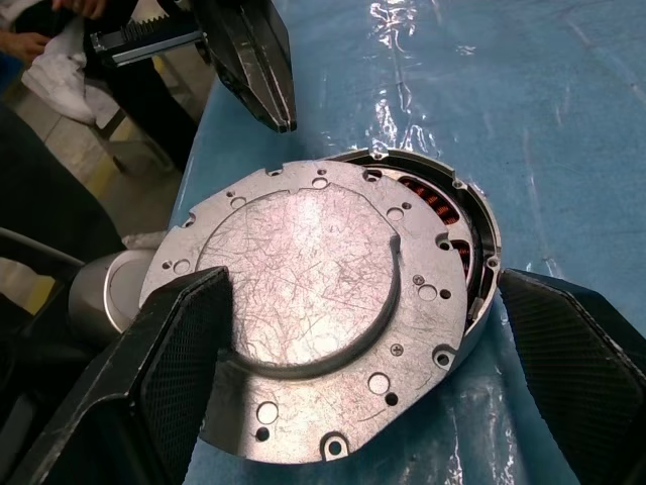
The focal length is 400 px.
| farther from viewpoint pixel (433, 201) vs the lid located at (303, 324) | pixel (433, 201) |
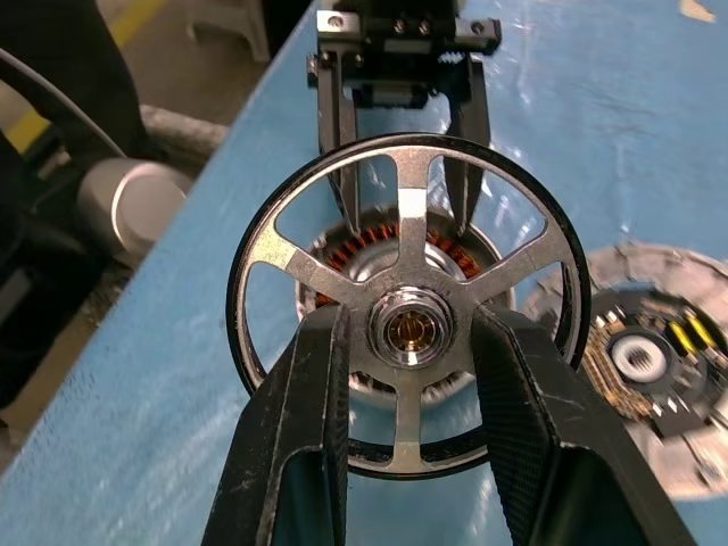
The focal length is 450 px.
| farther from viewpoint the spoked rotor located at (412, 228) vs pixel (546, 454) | the spoked rotor located at (412, 228) |
